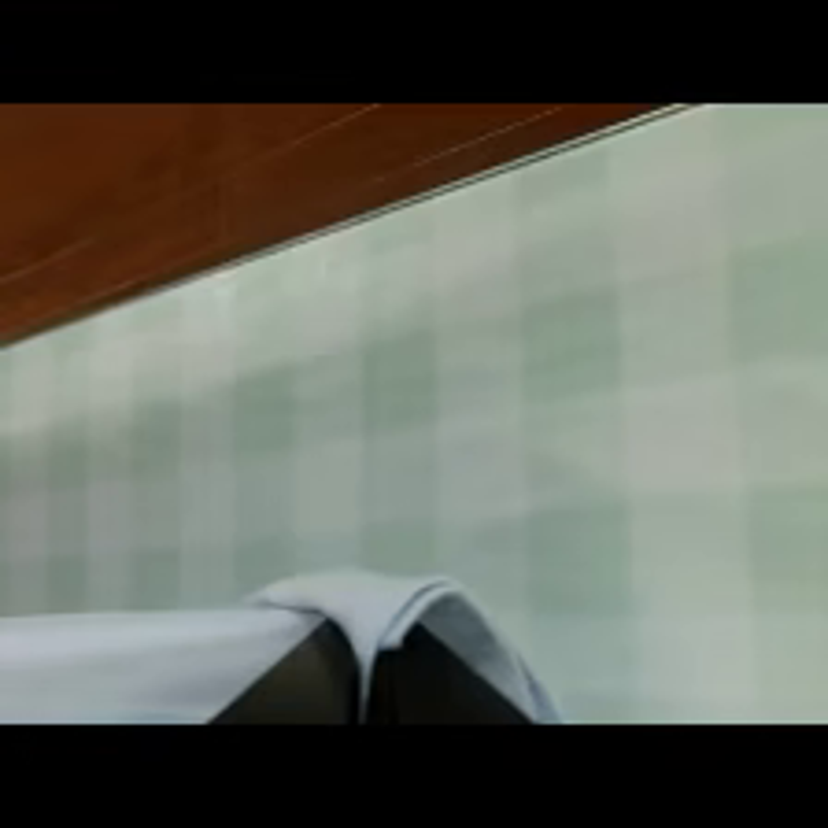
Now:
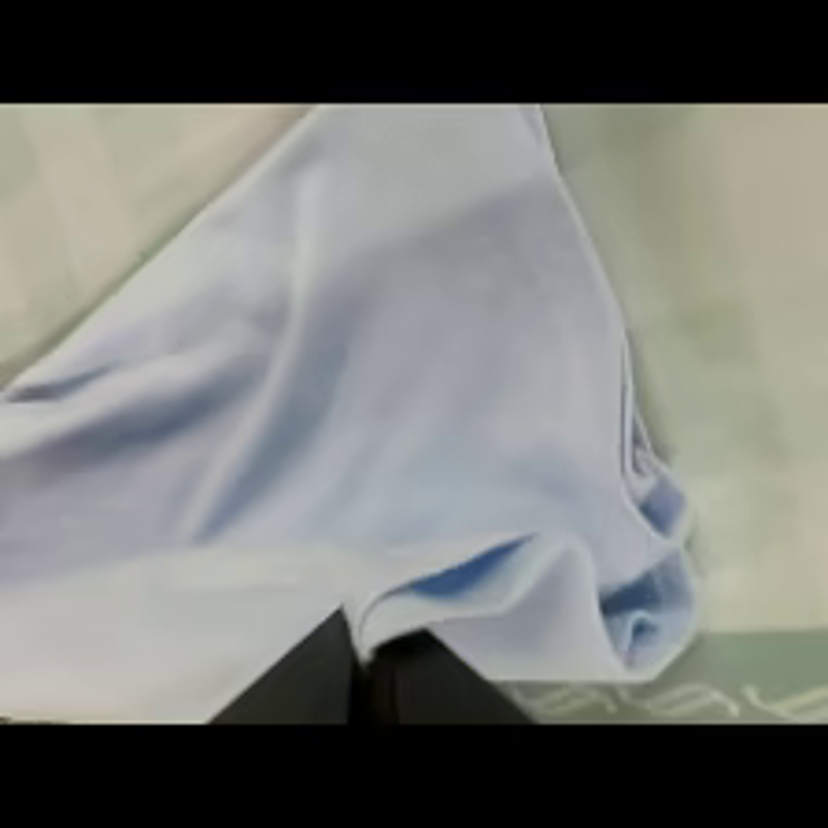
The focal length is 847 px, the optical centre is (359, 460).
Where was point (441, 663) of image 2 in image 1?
on the gripper
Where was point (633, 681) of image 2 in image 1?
out of view
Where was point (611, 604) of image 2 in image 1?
out of view
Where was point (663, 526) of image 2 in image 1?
out of view
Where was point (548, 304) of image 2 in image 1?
out of view
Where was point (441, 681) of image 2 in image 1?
on the gripper
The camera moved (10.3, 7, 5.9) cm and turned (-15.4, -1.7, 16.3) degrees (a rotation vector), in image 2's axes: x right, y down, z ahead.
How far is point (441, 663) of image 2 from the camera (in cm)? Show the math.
Same point in image 1: it moves with the camera, so can't triangulate
Depth by eye ≈ 15.6 cm
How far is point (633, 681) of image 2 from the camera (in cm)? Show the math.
Same point in image 1: out of view, so can't triangulate
Depth by eye ≈ 24.2 cm
